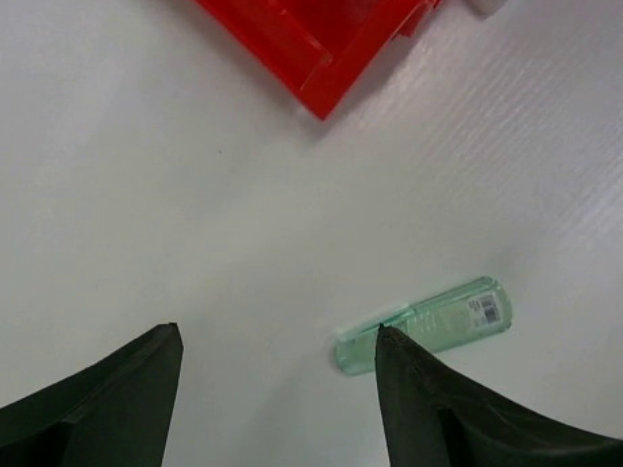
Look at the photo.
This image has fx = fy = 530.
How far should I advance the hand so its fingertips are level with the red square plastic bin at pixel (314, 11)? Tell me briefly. Roughly 15.7 centimetres ahead of the tips.
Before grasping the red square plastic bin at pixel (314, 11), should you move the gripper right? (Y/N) Y.
